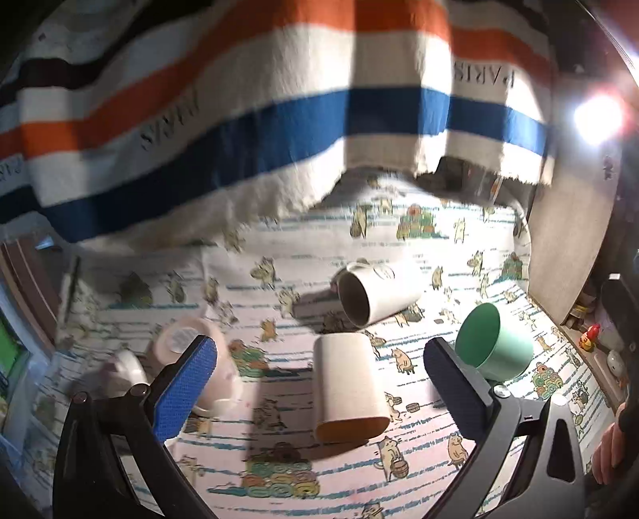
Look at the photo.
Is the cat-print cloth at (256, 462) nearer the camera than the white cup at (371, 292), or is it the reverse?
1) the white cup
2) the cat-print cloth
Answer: 2
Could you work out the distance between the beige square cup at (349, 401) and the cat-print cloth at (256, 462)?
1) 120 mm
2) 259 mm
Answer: 1
